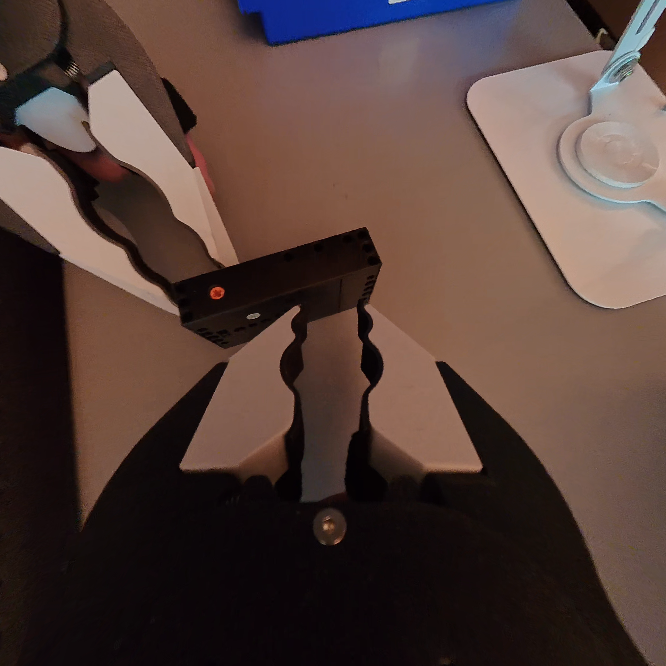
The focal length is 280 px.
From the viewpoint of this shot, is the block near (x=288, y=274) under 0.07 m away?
no
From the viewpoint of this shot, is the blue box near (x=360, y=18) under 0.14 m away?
no
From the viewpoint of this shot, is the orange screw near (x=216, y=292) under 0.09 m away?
no
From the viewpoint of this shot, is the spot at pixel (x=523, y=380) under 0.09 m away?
no
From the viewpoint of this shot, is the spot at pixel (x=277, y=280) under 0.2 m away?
yes
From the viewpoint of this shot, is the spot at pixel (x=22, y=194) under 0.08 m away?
no
